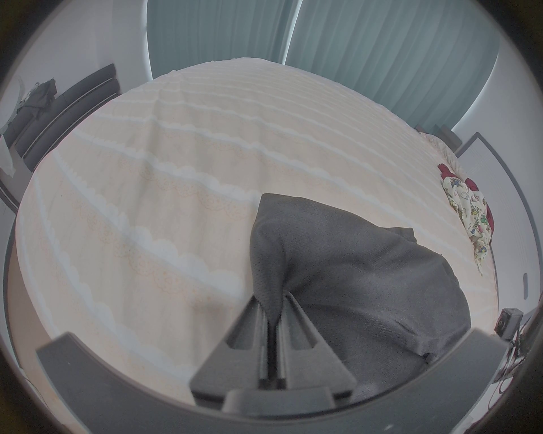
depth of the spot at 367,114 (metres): 0.415
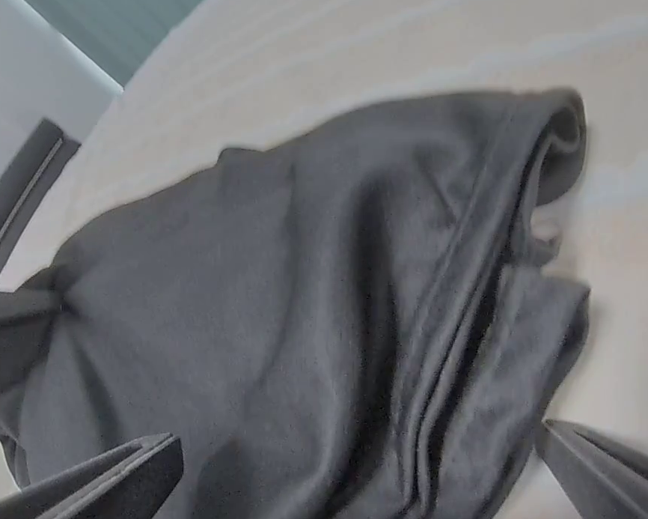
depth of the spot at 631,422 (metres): 0.064
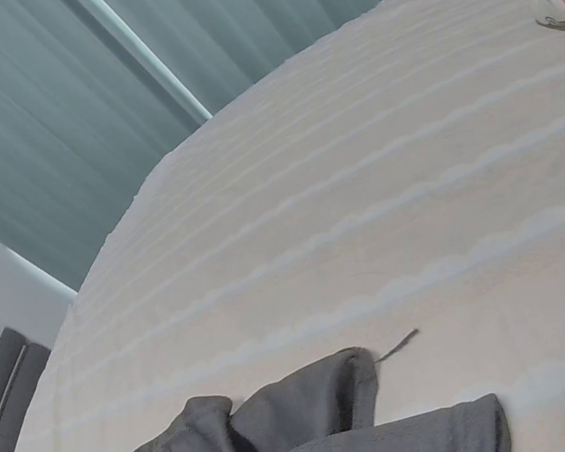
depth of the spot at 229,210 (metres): 0.430
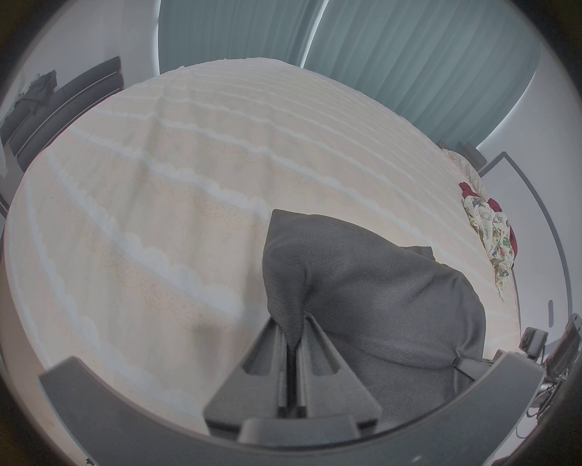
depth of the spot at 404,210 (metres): 0.199
